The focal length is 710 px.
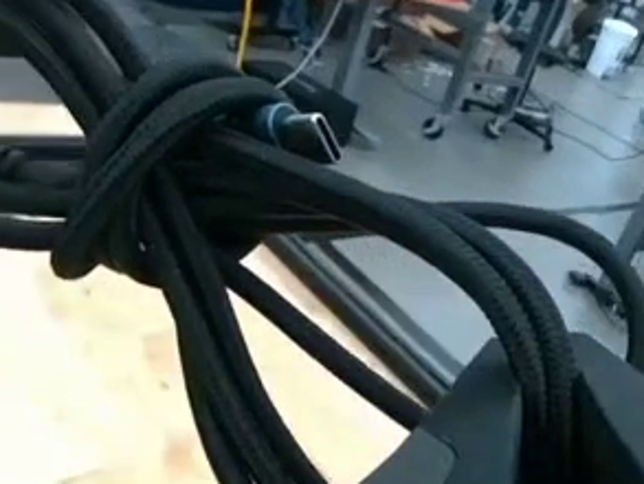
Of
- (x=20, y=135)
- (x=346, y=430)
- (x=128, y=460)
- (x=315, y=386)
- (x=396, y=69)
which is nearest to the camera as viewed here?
(x=128, y=460)

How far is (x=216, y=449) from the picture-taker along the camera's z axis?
11.5cm

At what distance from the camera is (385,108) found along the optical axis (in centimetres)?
386.0

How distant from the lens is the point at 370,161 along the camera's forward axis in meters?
3.19

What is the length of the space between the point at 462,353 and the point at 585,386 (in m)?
2.15

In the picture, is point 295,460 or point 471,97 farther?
point 471,97

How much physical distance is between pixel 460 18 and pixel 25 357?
321.1cm

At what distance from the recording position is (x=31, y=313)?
525 millimetres

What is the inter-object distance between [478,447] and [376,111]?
12.463 feet

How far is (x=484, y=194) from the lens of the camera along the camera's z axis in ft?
10.61

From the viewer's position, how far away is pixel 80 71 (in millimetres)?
127

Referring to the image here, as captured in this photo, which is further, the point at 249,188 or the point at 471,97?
the point at 471,97

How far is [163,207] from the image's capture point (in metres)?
0.12

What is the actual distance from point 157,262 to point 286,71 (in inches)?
127.72

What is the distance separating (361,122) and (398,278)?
4.265 ft

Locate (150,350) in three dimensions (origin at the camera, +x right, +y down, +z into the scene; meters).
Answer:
(-0.114, 0.075, 0.520)

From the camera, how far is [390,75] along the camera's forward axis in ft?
14.54

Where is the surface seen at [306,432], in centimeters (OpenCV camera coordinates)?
(-0.8, 12.7, 48.5)

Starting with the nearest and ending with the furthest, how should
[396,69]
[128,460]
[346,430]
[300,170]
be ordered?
[300,170] → [128,460] → [346,430] → [396,69]

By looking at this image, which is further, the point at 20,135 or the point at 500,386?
the point at 20,135

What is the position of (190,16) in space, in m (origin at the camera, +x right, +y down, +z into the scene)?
(-0.546, -0.968, 3.214)

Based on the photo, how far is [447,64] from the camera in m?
4.59

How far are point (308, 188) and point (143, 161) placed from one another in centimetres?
2.4
